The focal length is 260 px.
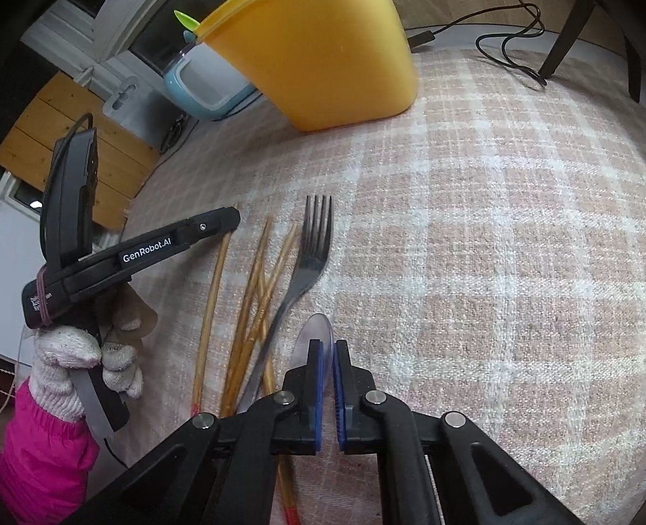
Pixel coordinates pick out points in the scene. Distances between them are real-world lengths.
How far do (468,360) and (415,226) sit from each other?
7.5cm

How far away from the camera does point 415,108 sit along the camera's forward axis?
0.558 feet

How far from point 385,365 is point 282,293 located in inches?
3.08

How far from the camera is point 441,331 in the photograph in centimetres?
10.8

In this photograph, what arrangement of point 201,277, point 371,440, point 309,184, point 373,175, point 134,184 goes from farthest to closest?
1. point 134,184
2. point 201,277
3. point 309,184
4. point 373,175
5. point 371,440

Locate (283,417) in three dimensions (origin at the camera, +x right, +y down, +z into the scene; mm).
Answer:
(-13, 49, 71)

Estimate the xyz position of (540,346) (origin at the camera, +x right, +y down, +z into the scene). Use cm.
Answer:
(9.7, 3.5, 8.0)

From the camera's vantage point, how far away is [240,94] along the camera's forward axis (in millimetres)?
359

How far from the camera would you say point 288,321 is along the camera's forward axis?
0.492 feet

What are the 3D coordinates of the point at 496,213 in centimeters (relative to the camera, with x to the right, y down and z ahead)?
(9.2, -2.8, 11.4)

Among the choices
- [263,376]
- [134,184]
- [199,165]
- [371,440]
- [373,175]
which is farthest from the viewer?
[134,184]

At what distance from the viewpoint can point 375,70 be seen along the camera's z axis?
0.455ft

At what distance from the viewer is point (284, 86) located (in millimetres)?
164

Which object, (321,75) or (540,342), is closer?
(540,342)

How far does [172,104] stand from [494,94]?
2.491 ft

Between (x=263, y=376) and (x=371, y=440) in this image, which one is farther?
(x=263, y=376)

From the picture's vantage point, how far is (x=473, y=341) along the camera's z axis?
98mm

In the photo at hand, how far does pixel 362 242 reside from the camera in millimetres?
146

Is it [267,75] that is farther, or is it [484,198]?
[267,75]

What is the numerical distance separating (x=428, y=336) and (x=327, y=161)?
0.146 m

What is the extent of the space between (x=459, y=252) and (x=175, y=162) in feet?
1.610

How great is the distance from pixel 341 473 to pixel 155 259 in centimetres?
15.5

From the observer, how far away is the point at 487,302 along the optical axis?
0.332 ft
